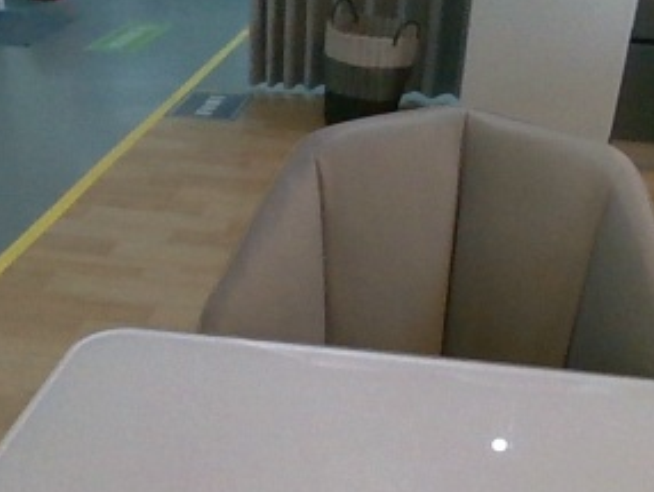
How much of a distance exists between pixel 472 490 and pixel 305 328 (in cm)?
28.0

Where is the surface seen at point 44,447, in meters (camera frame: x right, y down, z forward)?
(-0.222, 0.158, 0.700)

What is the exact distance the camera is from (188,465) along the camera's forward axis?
2.256 feet

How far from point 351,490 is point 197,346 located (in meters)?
0.27

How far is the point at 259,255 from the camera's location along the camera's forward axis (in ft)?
2.92

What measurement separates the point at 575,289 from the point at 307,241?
25.9 centimetres

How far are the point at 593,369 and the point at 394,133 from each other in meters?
0.30

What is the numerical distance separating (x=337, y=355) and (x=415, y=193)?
0.17m

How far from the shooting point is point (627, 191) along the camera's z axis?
33.59 inches

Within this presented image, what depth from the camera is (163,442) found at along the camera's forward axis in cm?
71.4

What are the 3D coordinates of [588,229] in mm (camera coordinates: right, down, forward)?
(244, -14, 865)

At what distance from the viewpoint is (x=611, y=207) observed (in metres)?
0.85

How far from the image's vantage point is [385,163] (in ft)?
2.88

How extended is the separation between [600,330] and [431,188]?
0.21m

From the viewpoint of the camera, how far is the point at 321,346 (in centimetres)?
90.0

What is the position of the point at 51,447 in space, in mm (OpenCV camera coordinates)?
(-217, 158, 701)

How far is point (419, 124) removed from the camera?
0.88 meters

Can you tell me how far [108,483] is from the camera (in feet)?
2.16
